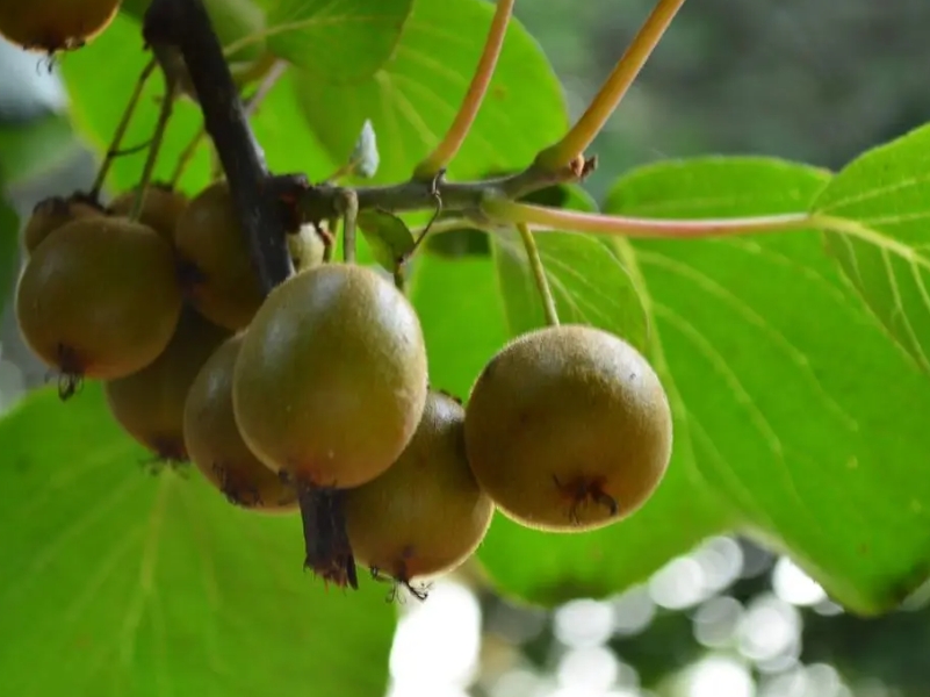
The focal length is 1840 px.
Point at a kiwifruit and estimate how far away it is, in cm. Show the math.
Location: (330, 376)
Opposite edges: (309, 484), (354, 266)
Apparent size = sqrt((354 - 309)^2 + (484 - 266)^2) = 223 px
True size ≈ 4.3 cm
Depth = focal length * true size / apparent size = 1840 * 4.3 / 223 = 35.5 cm
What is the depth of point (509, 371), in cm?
38.6
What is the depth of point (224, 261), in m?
0.418
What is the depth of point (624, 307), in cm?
45.4
